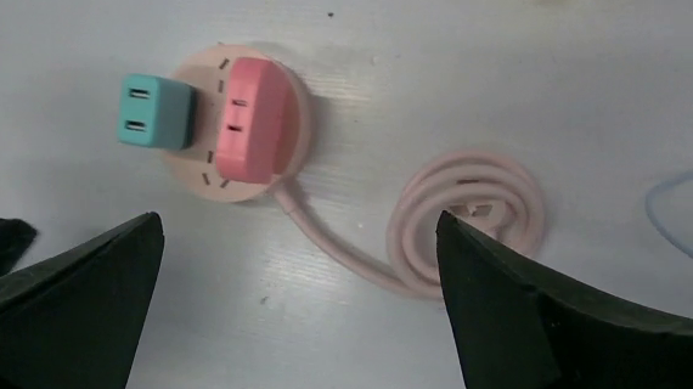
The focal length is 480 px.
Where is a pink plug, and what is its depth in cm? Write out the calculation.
Pixel: (251, 128)
Endpoints: (241, 181), (263, 60)
Apparent size = √((263 − 241)² + (181 − 60)²) = 123 px
Actual size ≈ 6.4 cm
Distance = focal length × actual size ÷ apparent size = 480 × 6.4 ÷ 123 = 25.0 cm
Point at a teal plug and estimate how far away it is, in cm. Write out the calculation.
Pixel: (156, 116)
Endpoints: (119, 108), (194, 117)
Apparent size = √((194 − 119)² + (117 − 108)²) = 76 px
Actual size ≈ 4.5 cm
Distance = focal length × actual size ÷ apparent size = 480 × 4.5 ÷ 76 = 28.4 cm
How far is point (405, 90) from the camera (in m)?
0.30
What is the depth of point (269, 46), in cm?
32.5
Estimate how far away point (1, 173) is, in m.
0.38
